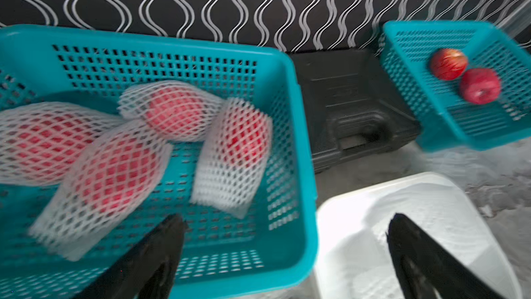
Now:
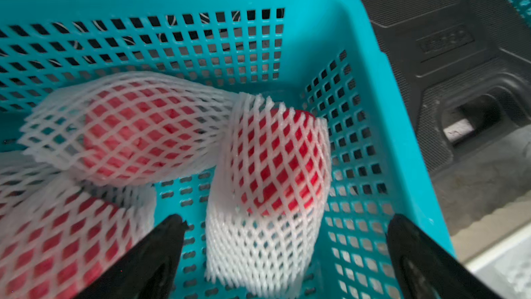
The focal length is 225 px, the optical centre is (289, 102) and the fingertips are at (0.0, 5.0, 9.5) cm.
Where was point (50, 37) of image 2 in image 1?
[135, 58]
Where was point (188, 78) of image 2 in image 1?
[202, 89]
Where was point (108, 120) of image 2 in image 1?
[157, 100]
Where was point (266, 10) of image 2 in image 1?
[247, 61]
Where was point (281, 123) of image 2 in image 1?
[245, 111]
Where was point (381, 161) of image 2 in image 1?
[291, 140]
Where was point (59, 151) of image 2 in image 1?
[131, 110]
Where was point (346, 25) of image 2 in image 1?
[284, 72]
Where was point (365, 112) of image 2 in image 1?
[288, 117]
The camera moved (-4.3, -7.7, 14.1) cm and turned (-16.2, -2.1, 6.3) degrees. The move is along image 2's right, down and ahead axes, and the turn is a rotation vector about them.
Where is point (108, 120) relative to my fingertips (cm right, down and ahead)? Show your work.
Match in image 1: (157, 100)
Lens distortion: small
With the camera's turn undone = (157, 100) rotated by (16.2, 2.1, -6.3) degrees = (161, 50)
Disparity in y = 50 − 120 = -70 px
Pixels from centre = 50 − 102 = -52 px
Depth = (focal length × move down − pixels from centre × move ahead) ÷ disparity = (225 × (-7.7) − (-52) × 14.1) ÷ (-70) = (-1732.5 − (-733.2)) ÷ (-70) = -999.3 ÷ (-70) = 14.3 cm
Right of the camera = (x − centre x) × depth ÷ focal length = (108 − 289) × 14.3 ÷ 225 = -11.5 cm
Down from the camera = (y − centre y) × depth ÷ focal length = (120 − 102) × 14.3 ÷ 225 = 1.1 cm
Offset = (right, down, depth) − fingertips = (-11.5, 1.1, 14.3) − (0.0, 5.0, 9.5) = (-11.5, -3.9, 4.8) cm
Would the fingertips close on that exact spot? no
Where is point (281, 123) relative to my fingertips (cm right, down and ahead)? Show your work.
Match in image 1: (245, 111)
Lens distortion: small
With the camera's turn undone = (245, 111) rotated by (16.2, 2.1, -6.3) degrees = (250, 51)
Disparity in y = 51 − 123 = -72 px
Pixels from centre = 51 − 102 = -51 px
Depth = (focal length × move down − pixels from centre × move ahead) ÷ disparity = (225 × (-7.7) − (-51) × 14.1) ÷ (-72) = (-1732.5 − (-719.1)) ÷ (-72) = -1013.4 ÷ (-72) = 14.1 cm
Right of the camera = (x − centre x) × depth ÷ focal length = (281 − 289) × 14.1 ÷ 225 = -0.5 cm
Down from the camera = (y − centre y) × depth ÷ focal length = (123 − 102) × 14.1 ÷ 225 = 1.3 cm
Offset = (right, down, depth) − fingertips = (-0.5, 1.3, 14.1) − (0.0, 5.0, 9.5) = (-0.5, -3.7, 4.6) cm
Would the fingertips close on that exact spot? no
